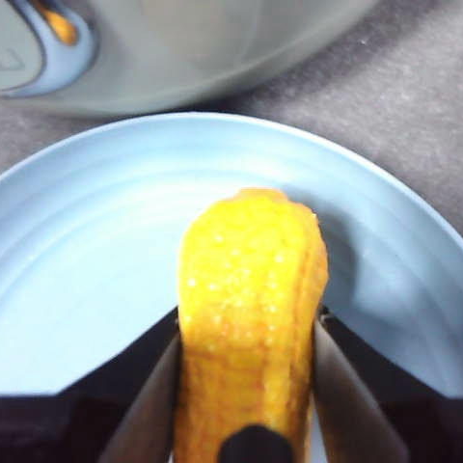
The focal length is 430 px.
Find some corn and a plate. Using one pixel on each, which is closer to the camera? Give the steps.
Corn: at (253, 259), depth ≈ 10.4 cm
Plate: at (55, 260), depth ≈ 15.2 cm
Compare the depths: 10.4 < 15.2
Closer to the camera: corn
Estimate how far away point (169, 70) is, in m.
0.12
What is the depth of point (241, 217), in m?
0.11
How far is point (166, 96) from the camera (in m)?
0.13
